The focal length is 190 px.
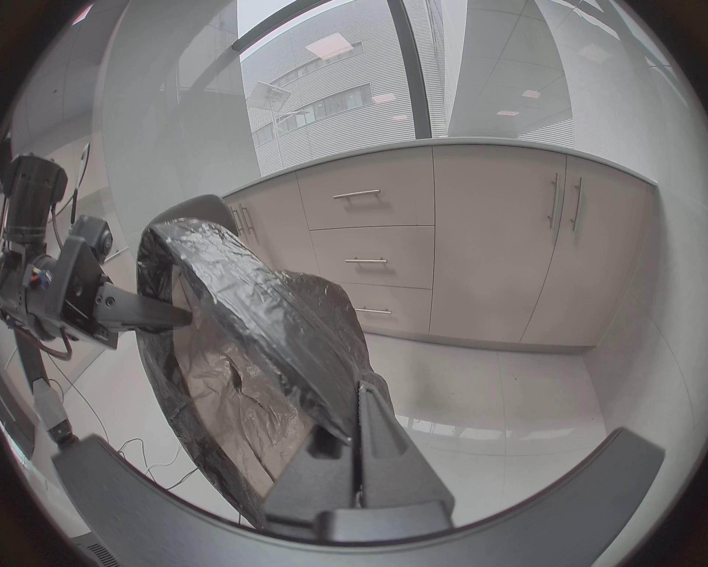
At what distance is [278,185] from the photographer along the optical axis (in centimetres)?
64.7

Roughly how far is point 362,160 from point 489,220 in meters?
0.396

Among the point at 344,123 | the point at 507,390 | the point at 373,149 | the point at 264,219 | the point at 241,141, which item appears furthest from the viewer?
the point at 241,141

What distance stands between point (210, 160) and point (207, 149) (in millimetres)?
76

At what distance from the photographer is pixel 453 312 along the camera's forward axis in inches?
25.39

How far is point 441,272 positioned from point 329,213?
0.425m

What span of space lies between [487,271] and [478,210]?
19.3cm

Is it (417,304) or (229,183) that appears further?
(229,183)

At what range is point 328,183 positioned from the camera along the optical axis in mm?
575

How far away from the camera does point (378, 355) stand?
83.6cm

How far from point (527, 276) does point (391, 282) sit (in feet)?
1.506

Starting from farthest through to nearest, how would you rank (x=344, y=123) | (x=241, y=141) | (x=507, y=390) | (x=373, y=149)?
1. (x=241, y=141)
2. (x=344, y=123)
3. (x=507, y=390)
4. (x=373, y=149)

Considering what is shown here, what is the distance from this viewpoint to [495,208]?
1.389ft

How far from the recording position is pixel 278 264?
88.0cm

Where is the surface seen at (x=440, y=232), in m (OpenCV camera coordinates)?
(0.255, -0.151, 0.524)

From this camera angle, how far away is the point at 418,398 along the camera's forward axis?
0.625 m

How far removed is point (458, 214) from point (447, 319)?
385mm

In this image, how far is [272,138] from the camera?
1066mm

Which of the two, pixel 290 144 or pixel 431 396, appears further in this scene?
pixel 290 144

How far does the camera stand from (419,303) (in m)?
0.687

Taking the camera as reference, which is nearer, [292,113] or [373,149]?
[373,149]

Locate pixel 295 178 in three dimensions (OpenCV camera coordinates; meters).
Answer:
(-0.206, -0.370, 0.608)

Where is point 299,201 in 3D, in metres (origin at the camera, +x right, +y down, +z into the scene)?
(-0.198, -0.301, 0.652)
